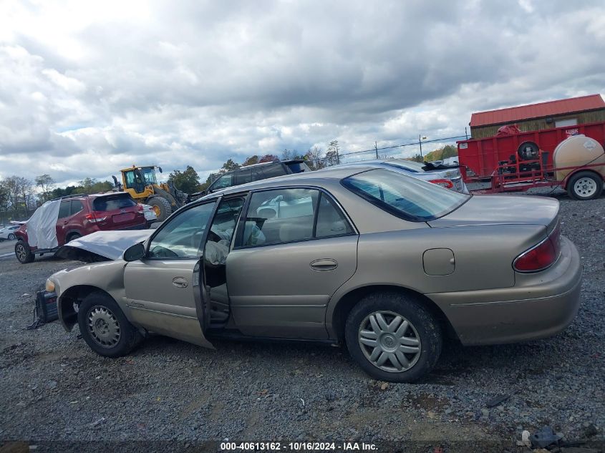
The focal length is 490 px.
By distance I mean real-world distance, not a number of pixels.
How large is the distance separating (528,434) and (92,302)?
13.4 feet

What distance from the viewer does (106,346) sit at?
16.3ft

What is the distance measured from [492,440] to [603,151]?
40.7 feet

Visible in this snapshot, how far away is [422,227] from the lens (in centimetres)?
345

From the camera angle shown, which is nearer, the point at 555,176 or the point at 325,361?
the point at 325,361

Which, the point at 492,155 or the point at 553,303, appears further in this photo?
the point at 492,155

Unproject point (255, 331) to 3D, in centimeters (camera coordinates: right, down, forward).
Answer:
(-40, 90, 414)

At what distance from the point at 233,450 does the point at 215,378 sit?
1167 millimetres

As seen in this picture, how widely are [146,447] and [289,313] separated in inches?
54.3

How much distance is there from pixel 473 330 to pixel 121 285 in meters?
3.29

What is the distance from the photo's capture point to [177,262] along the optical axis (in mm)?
4332

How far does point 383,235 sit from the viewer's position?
3.50 metres

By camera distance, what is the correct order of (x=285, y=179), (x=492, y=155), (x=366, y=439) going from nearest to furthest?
(x=366, y=439)
(x=285, y=179)
(x=492, y=155)

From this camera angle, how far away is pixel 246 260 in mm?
4023

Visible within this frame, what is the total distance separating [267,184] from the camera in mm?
4270

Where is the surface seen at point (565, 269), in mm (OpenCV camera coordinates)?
(1797, 293, 3314)

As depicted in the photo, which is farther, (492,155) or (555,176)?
(492,155)

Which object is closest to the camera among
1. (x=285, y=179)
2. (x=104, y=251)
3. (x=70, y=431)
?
(x=70, y=431)

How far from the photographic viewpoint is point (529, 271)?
314cm

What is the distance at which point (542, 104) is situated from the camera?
33.4 metres

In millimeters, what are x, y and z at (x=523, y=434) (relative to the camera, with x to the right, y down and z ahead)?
(1291, 1216, 2846)

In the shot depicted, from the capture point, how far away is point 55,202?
13.5 meters

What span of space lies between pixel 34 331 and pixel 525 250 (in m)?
6.02
